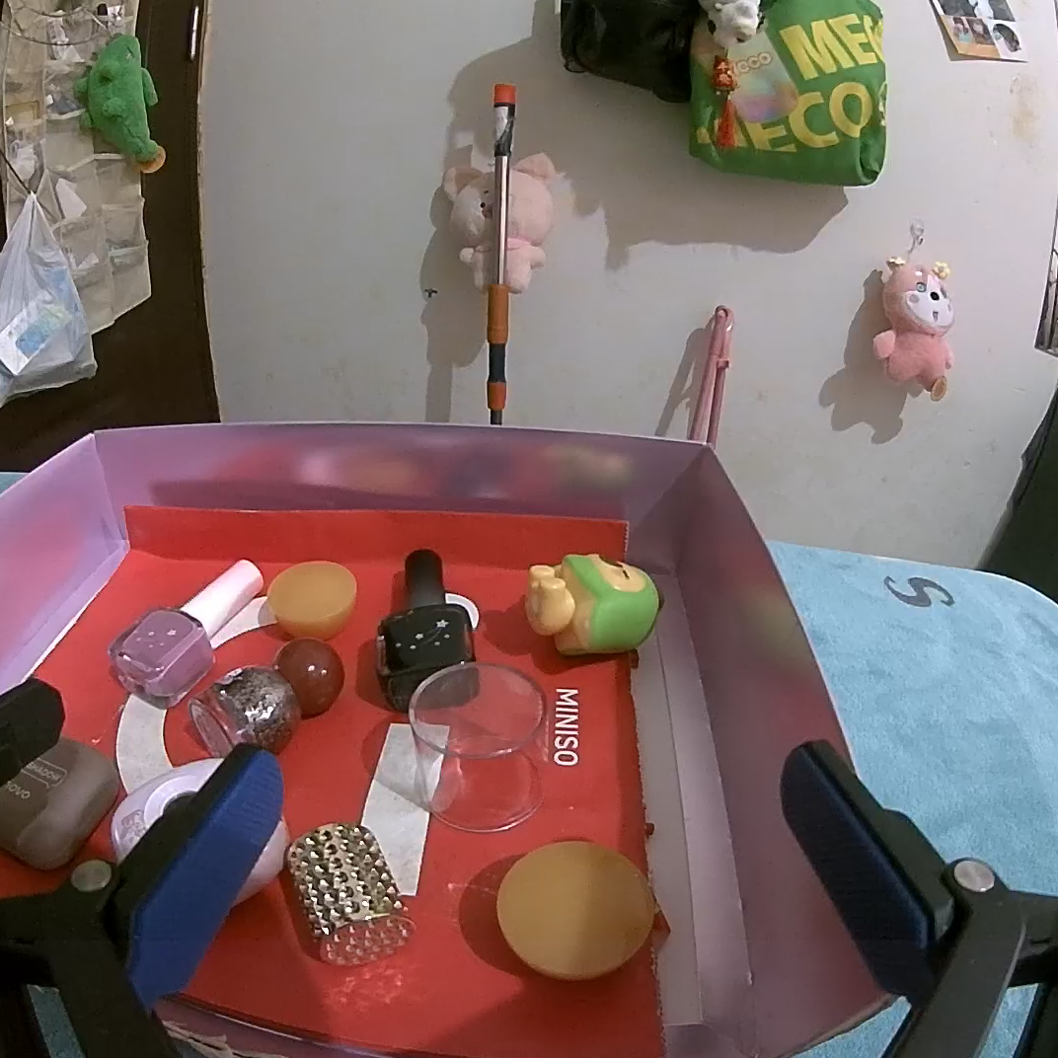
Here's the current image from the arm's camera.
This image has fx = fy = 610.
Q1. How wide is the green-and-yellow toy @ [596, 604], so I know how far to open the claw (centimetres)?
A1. 4.8 cm

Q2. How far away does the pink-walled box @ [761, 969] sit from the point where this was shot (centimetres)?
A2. 12.1 cm

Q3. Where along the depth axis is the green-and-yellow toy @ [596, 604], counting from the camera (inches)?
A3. 8.1 in

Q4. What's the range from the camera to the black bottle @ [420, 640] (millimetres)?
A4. 207 mm

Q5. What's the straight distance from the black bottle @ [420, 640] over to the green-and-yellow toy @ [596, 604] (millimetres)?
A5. 62 mm

